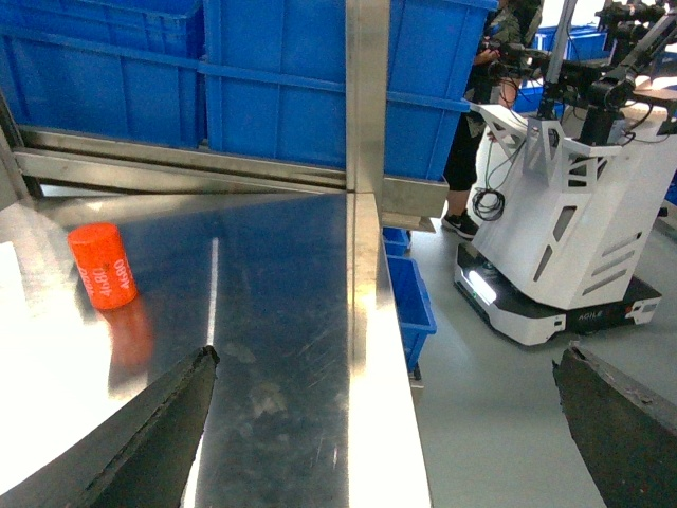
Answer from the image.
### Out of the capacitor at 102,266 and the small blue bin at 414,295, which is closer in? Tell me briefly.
Going with the capacitor.

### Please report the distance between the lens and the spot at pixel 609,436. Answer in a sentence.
It's 8.1 cm away.

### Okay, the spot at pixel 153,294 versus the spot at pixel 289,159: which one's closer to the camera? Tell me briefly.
The spot at pixel 153,294, I think.

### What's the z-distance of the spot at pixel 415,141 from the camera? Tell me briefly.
Roughly 79.2 cm.

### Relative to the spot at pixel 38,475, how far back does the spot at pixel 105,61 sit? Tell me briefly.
Estimated 70.2 cm.

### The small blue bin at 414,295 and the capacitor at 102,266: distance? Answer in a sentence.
It's about 91.9 cm.

